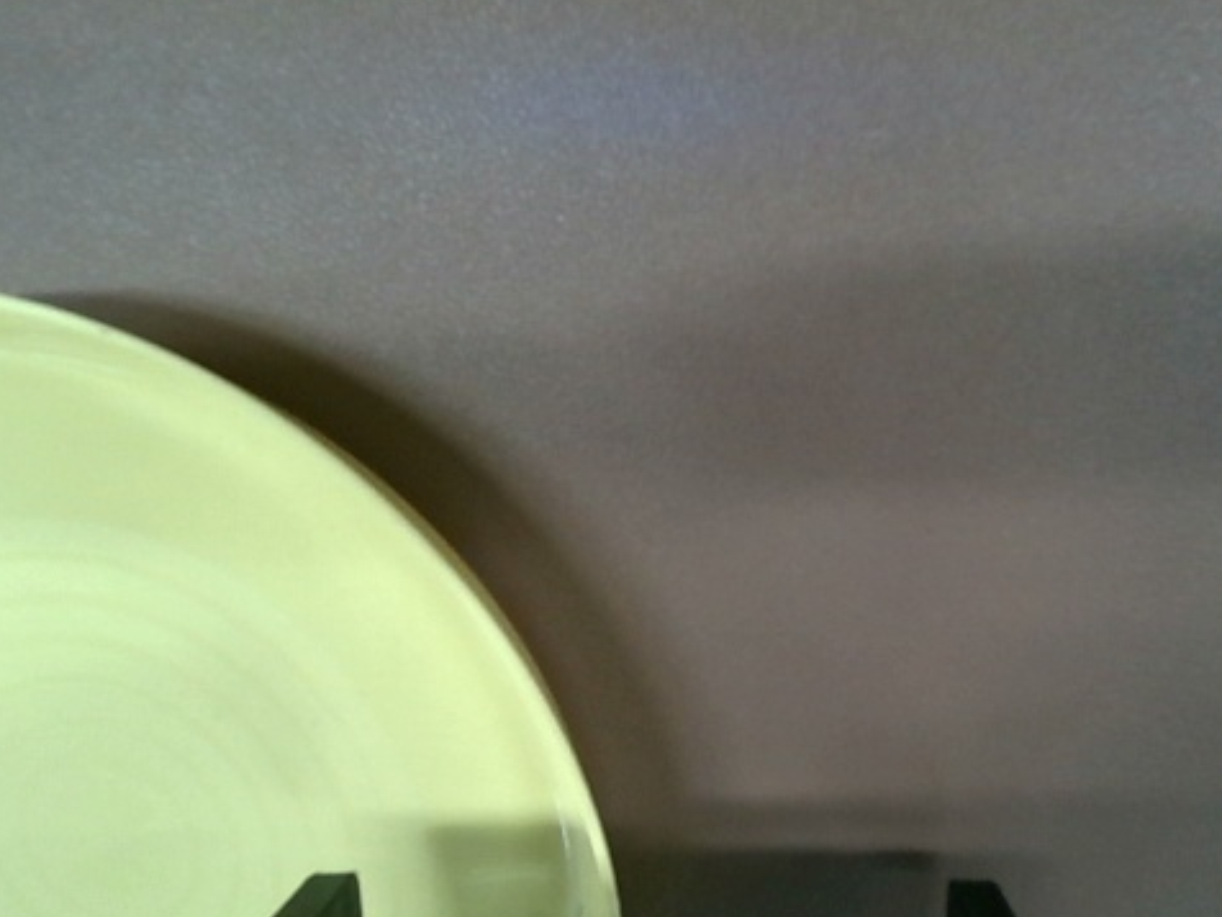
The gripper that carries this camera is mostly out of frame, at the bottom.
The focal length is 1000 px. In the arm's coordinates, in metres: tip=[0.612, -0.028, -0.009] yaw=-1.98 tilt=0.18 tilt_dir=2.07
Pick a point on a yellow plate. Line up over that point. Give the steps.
Yellow plate: at (206, 679)
Going straight down, the gripper lands at: (665, 905)
Gap right in the image: about -0.067 m
Gap up in the image: about 0.042 m
Image right, in the arm's axes = (cos(yaw), sin(yaw)) = (cos(-1.98), sin(-1.98)) = (-0.398, -0.917)
Image up, in the arm's axes = (-sin(yaw), cos(yaw)) = (0.917, -0.398)
Move = gap right * image right + gap up * image up = -0.067 * (-0.398, -0.917) + 0.042 * (0.917, -0.398) = (0.065, 0.045) m
Target = tip + move = (0.612, -0.028) + (0.065, 0.045) = (0.677, 0.017) m
Length of the move = sqrt(0.065^2 + 0.045^2) = 0.079 m
Lined up already (within 0.02 m)? 0.079 >= 0.02, so no
